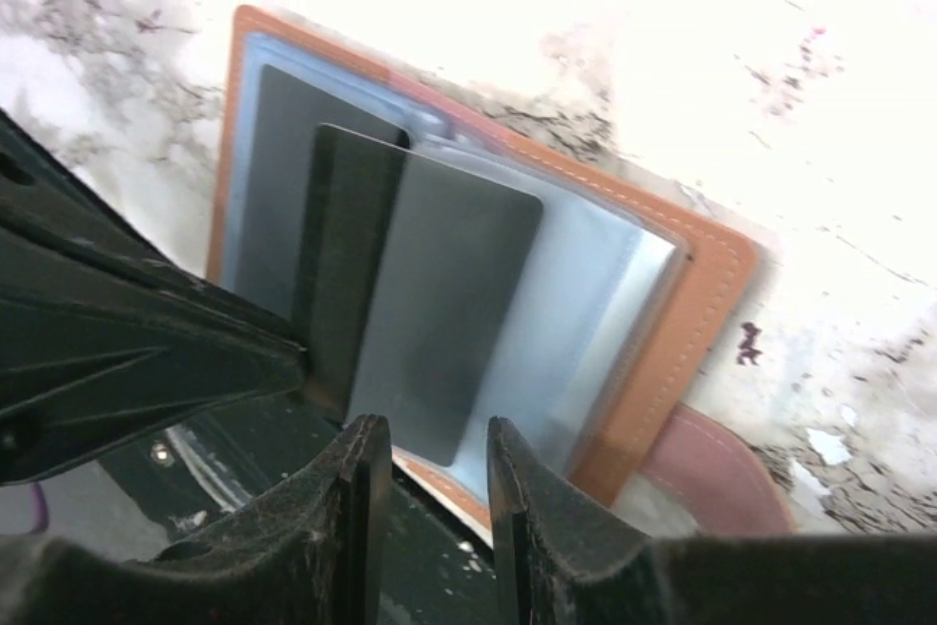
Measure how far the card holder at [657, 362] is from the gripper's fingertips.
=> 5 cm
